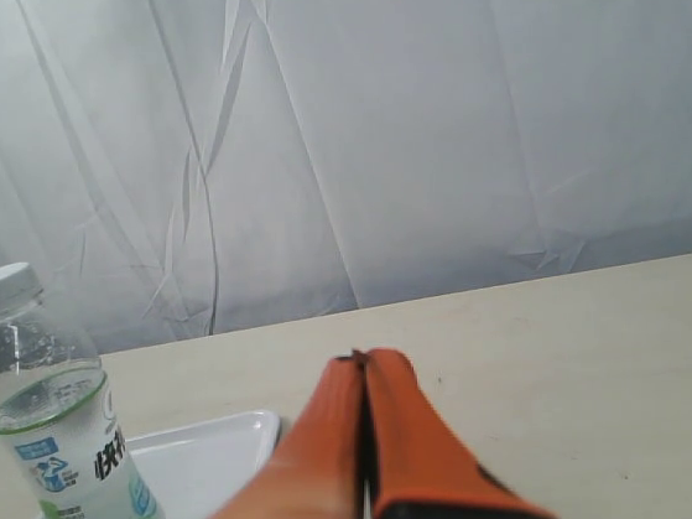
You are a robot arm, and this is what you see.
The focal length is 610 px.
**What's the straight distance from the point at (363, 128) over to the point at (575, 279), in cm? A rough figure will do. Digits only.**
30

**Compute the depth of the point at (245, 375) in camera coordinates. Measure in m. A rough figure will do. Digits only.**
0.67

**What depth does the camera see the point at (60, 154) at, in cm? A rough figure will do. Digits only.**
80

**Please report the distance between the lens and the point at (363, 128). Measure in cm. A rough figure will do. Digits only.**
71

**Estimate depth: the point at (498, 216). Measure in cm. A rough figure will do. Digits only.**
74

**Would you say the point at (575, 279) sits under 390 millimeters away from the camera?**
No.

